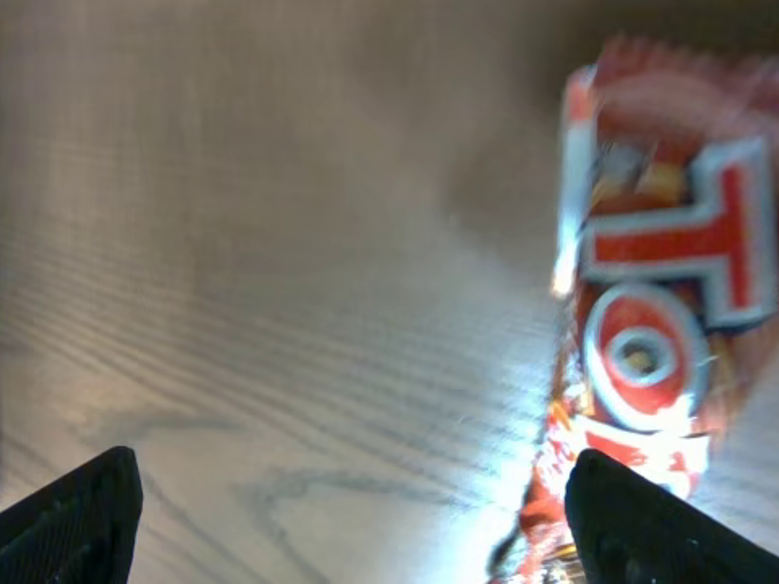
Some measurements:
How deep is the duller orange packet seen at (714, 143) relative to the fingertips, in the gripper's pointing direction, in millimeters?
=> Close to 28 millimeters.
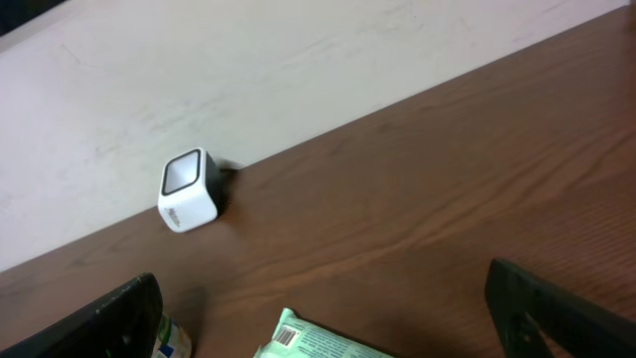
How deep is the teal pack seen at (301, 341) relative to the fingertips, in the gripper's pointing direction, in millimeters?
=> Close to 102 millimeters.
